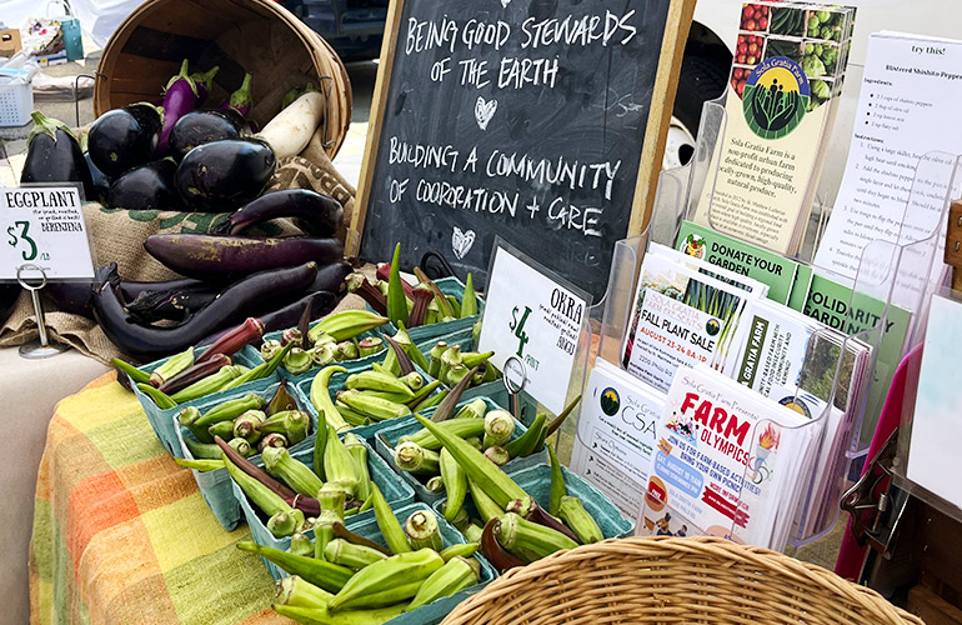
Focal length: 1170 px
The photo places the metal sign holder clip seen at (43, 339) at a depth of 120cm.
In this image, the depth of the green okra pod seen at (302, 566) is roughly 82cm.
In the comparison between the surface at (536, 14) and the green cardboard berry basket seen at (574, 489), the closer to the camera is the green cardboard berry basket seen at (574, 489).
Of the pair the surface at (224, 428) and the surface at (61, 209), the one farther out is the surface at (61, 209).
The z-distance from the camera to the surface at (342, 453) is 92cm.
